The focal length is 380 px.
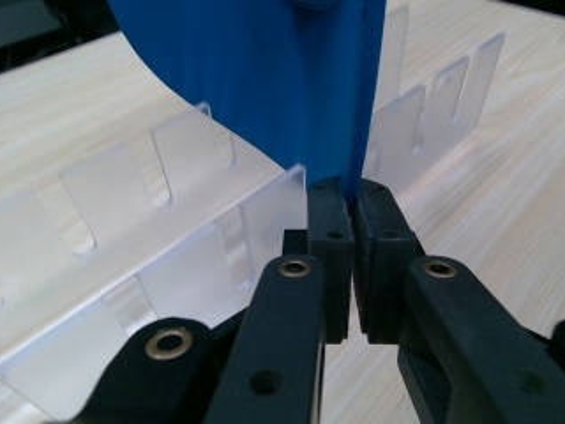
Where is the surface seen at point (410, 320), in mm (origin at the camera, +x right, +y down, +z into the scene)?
(27, 23, 79)

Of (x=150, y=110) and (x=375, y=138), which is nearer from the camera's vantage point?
(x=375, y=138)

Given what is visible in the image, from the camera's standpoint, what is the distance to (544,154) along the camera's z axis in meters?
0.228

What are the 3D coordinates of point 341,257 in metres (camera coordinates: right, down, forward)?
(0.013, 0.010, 0.081)

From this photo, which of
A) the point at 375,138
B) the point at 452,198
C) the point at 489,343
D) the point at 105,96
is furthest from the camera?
the point at 105,96

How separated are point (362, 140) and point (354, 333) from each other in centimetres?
10.1

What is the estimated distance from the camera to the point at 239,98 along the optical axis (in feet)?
0.597

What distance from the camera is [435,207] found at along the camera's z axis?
0.209 metres

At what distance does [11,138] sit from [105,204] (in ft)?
0.587

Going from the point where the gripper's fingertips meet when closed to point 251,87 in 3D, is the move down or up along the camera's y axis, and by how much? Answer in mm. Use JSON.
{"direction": "up", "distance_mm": 50}

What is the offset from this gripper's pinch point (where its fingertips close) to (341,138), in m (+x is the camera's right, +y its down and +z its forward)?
(0.002, -0.017, 0.003)

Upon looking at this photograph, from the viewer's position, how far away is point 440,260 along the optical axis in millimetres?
76

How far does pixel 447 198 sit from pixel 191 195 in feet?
0.469

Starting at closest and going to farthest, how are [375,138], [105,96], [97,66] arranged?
[375,138] → [105,96] → [97,66]

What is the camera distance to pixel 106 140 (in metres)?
0.287

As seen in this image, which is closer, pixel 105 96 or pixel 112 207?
pixel 112 207

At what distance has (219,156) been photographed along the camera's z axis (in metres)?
0.210

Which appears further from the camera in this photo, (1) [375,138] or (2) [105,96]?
(2) [105,96]

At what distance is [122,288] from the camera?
0.386 ft

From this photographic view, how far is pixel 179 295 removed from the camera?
136 mm

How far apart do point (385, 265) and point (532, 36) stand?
37.3 cm

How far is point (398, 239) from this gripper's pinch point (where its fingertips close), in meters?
0.030

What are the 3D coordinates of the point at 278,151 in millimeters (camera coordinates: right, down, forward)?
(-1, -28, 175)

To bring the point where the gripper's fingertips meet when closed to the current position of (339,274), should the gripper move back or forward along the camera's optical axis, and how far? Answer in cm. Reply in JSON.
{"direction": "back", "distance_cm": 2.5}

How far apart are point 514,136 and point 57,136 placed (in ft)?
1.059

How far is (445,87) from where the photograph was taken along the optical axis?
18.8 centimetres

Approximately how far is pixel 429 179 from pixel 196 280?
0.153 m
